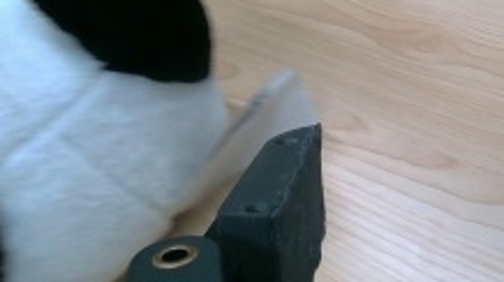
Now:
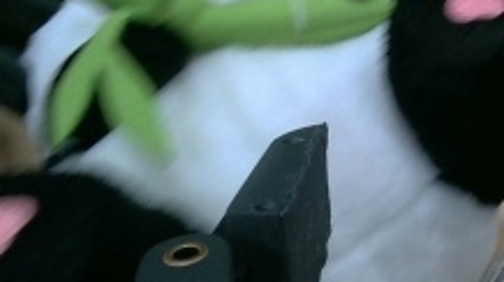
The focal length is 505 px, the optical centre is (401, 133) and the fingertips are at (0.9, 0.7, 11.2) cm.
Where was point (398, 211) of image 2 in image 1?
[70, 100]
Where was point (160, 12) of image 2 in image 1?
out of view
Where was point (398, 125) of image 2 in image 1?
[60, 35]
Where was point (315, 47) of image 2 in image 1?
out of view
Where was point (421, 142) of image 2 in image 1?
[83, 44]
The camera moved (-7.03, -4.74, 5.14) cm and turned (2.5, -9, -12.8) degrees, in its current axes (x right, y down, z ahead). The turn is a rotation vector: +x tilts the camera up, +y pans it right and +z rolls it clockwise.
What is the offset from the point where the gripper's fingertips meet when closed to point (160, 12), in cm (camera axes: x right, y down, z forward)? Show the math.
In image 1: out of view, so can't triangulate
Depth by eye ~ 13.4 cm
Right of the camera = (x - centre x) * depth / focal length = (160 - 401) * 13.4 / 505 = -6.4 cm
Down from the camera = (y - centre y) * depth / focal length = (12 - 133) * 13.4 / 505 = -3.2 cm
From the fingertips = (right, down, depth) - fingertips = (-6.4, -3.2, 13.4) - (0.9, 0.7, 11.2) = (-7.3, -3.9, 2.2) cm
Between the fingers? no
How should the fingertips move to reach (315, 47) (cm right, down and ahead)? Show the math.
In image 1: out of view, so can't triangulate
Depth by eye ~ 14.3 cm
Right of the camera = (x - centre x) * depth / focal length = (315 - 401) * 14.3 / 505 = -2.4 cm
Down from the camera = (y - centre y) * depth / focal length = (47 - 133) * 14.3 / 505 = -2.4 cm
From the fingertips = (right, down, depth) - fingertips = (-2.4, -2.4, 14.3) - (0.9, 0.7, 11.2) = (-3.3, -3.1, 3.1) cm
Between the fingers? no
